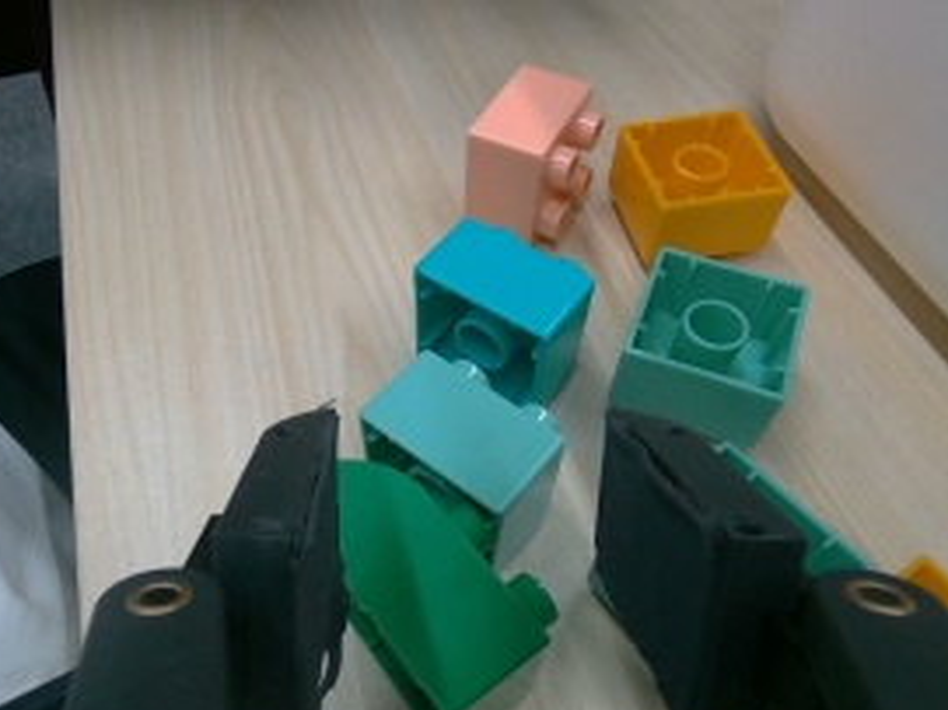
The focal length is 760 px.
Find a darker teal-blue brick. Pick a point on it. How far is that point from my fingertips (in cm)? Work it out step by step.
Where the fingertips would meet: at (464, 463), depth: about 11.2 cm
Darker teal-blue brick: at (505, 302), depth: about 14.7 cm
Ahead = object depth - fingertip depth = 14.7 - 11.2 = 3.5 cm
Right of the fingertips: about 1.1 cm
Down from the fingertips: about -2.9 cm
Straight-line distance = sqrt(ahead^2 + right^2 + down^2) = sqrt(3.5^2 + 1.1^2 + (-2.9)^2) = 4.7 cm
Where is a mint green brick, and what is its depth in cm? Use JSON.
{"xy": [715, 344], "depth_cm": 16.2}
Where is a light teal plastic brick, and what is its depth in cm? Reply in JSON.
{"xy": [463, 435], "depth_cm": 13.1}
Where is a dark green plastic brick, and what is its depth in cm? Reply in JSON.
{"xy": [435, 613], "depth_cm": 11.3}
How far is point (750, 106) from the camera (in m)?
0.229
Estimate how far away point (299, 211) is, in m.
0.209
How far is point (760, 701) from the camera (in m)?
0.075
